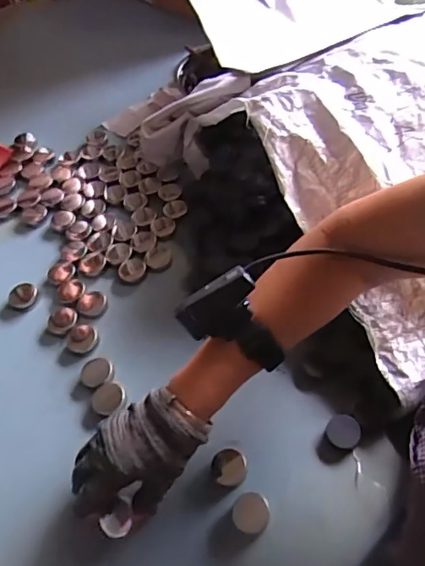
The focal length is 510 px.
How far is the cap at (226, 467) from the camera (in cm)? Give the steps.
Endpoints: (228, 447), (228, 488)
Actual size ≈ 3.9 cm
Size in the image = 488 - 447 = 41 px
Distance = focal length · actual size / size in the image = 510 · 3.9 / 41 = 48.5 cm
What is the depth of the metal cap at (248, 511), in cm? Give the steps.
Endpoints: (251, 492), (251, 535)
Actual size ≈ 4.1 cm
Size in the image = 535 - 492 = 43 px
Distance = focal length · actual size / size in the image = 510 · 4.1 / 43 = 48.6 cm
